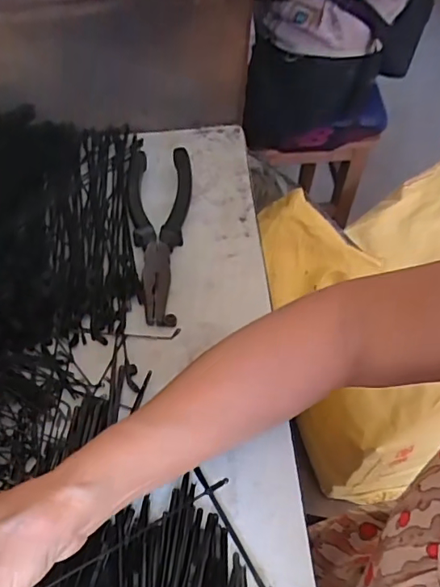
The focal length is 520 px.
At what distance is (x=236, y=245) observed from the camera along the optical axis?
0.471 meters

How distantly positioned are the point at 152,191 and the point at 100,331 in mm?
157

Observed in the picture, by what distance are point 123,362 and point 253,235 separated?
0.165 metres

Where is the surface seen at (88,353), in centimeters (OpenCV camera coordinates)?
(-10.3, 4.9, 39.4)

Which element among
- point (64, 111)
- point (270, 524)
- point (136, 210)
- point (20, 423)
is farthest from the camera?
point (64, 111)

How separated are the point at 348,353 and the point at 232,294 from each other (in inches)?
5.77

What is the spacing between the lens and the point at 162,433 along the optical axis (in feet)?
0.862

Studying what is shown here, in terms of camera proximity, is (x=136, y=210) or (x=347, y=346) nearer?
(x=347, y=346)

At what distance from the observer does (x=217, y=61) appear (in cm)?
53.2

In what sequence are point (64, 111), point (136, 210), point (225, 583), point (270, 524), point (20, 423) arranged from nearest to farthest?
point (225, 583) < point (270, 524) < point (20, 423) < point (136, 210) < point (64, 111)

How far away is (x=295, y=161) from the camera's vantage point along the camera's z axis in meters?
1.059

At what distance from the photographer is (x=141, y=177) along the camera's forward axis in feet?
1.666

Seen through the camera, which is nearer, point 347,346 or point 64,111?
point 347,346

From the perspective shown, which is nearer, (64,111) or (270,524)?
(270,524)

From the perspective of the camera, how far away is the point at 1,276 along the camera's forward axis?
0.384 metres

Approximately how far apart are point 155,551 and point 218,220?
295mm

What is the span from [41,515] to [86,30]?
1.375 ft

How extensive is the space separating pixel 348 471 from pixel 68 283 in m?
0.679

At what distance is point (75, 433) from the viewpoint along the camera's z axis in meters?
0.348

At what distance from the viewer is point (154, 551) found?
11.67 inches

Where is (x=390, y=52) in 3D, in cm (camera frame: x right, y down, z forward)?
(26.5, -35.8, 99.0)

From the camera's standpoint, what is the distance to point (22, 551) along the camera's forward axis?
21.4 cm

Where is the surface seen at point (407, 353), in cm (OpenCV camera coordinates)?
(9.9, 3.6, 28.7)
